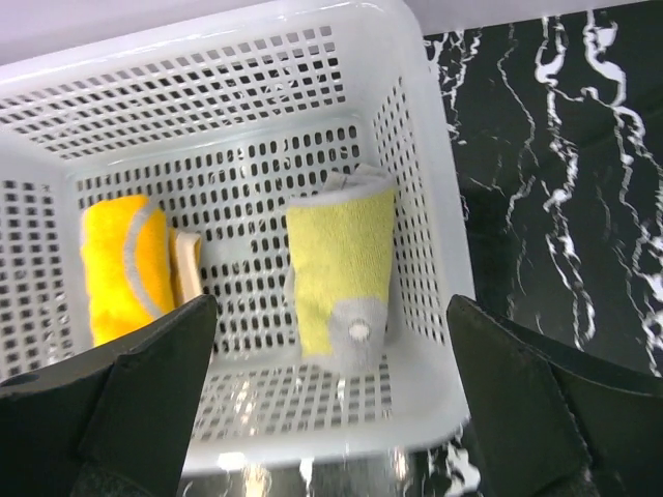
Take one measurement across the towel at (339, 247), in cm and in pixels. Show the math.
True size ≈ 14.3 cm
Edges: (336, 372), (341, 174)
Size in pixels = sqrt((341 - 336)^2 + (372 - 174)^2) = 198 px
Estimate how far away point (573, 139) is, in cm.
31.6
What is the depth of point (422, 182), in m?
0.231
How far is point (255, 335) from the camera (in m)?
0.337
